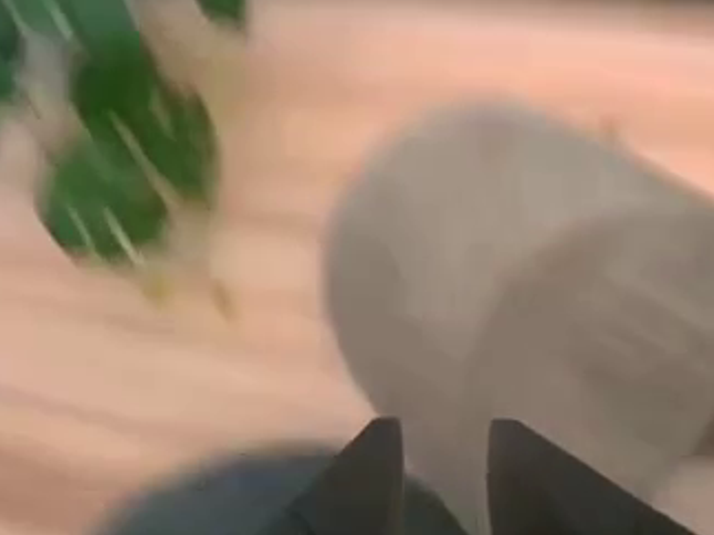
Prompt: If tape were laid horizontally from the left edge of the picture, which would it reach only using more tape, the plant or the dark hat @ x=189, y=533?
Response: the dark hat

Prompt: If the picture were rotated 270 degrees clockwise, would the dark hat @ x=189, y=533 appear above or below the plant?
Response: above

